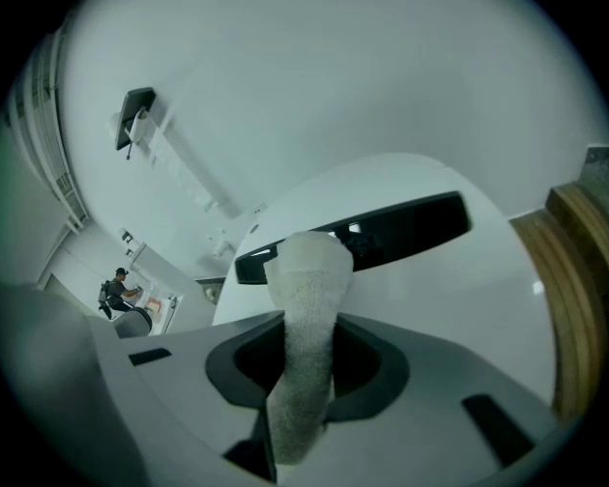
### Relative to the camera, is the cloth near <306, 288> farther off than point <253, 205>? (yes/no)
no

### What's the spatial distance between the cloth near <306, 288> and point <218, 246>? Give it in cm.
My estimate is 74.9 centimetres.

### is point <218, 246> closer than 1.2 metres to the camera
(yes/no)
yes

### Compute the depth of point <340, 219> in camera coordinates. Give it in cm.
About 14.9 centimetres.

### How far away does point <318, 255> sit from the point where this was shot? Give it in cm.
9.0 centimetres.

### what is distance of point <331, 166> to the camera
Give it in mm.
352 millimetres, roughly.

